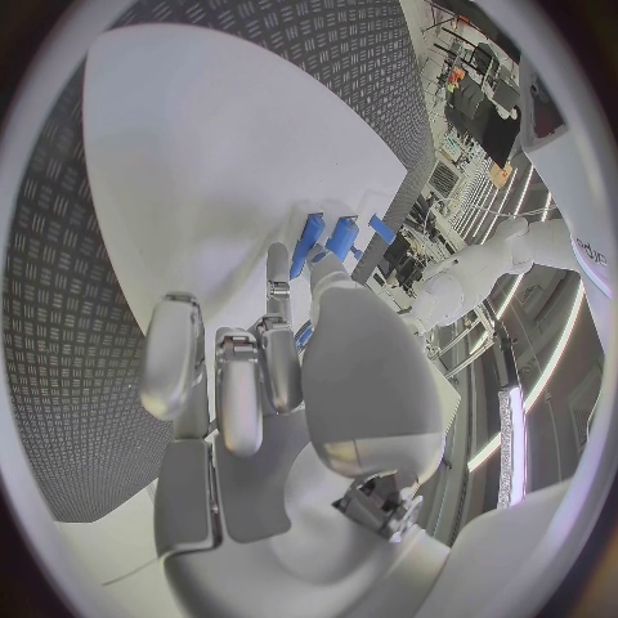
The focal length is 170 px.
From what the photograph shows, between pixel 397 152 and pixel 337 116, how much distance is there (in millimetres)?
157

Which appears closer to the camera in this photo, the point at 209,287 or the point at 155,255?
the point at 155,255

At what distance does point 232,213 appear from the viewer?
8.3 cm

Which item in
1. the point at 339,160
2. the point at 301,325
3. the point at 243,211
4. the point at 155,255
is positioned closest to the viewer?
the point at 155,255

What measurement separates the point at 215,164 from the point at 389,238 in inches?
9.02

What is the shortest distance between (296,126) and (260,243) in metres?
0.064

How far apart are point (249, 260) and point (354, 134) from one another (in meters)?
0.114

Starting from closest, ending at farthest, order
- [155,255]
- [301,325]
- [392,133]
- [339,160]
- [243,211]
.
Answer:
1. [155,255]
2. [243,211]
3. [339,160]
4. [392,133]
5. [301,325]

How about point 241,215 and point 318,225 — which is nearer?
point 241,215

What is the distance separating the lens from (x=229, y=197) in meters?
0.076

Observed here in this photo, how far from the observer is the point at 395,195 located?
0.883 ft

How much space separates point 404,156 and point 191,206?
0.987 ft

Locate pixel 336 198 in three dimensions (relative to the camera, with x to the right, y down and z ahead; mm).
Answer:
(31, -80, 145)

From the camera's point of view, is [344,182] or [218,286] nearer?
[218,286]

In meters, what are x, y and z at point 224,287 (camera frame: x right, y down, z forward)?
(-0.054, -0.012, 0.113)

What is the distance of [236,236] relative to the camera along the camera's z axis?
0.095 m

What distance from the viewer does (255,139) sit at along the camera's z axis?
0.215 feet

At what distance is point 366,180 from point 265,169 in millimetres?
132

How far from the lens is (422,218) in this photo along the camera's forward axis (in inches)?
25.17

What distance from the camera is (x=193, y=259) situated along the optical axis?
81 millimetres

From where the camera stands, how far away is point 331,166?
0.114m

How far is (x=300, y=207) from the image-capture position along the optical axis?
0.393 ft

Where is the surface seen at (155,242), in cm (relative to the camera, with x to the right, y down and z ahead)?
(-6.6, -2.4, 5.9)
